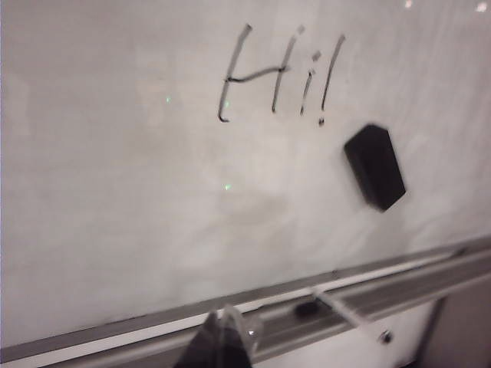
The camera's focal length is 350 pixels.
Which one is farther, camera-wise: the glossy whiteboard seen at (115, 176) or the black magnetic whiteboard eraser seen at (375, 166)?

Probably the black magnetic whiteboard eraser.

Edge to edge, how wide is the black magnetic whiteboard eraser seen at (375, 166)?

About 5.9 centimetres.

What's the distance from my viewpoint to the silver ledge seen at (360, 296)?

I'd say 52.6 centimetres.

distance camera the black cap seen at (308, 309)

Somewhere near 49.4 centimetres.

